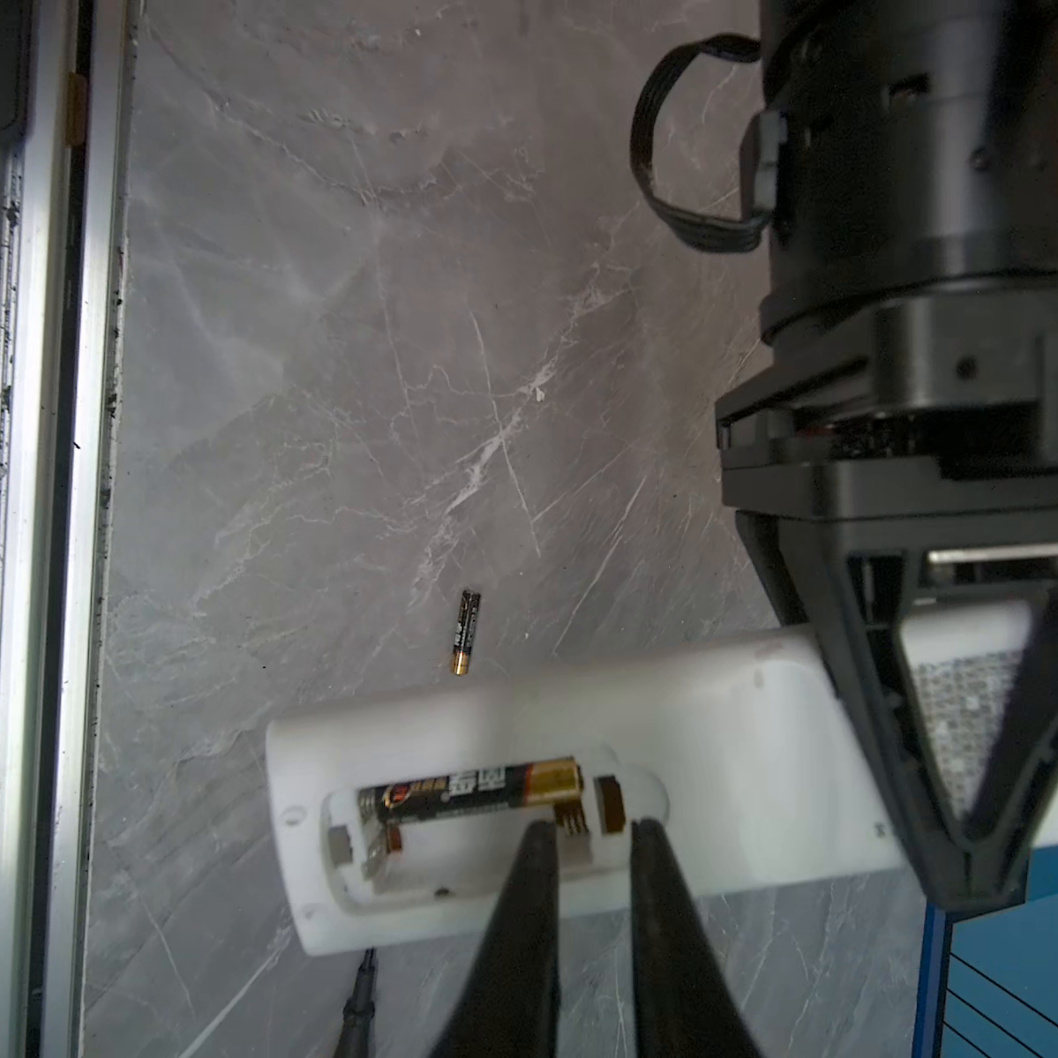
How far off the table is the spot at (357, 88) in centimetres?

0.0

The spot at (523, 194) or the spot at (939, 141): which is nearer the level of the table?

spot at (523, 194)

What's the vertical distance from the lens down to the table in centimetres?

32.8

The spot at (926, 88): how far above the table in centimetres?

27.0

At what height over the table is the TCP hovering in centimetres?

25.1

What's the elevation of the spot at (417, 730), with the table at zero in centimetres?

21.0

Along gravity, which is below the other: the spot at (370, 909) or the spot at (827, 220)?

spot at (370, 909)

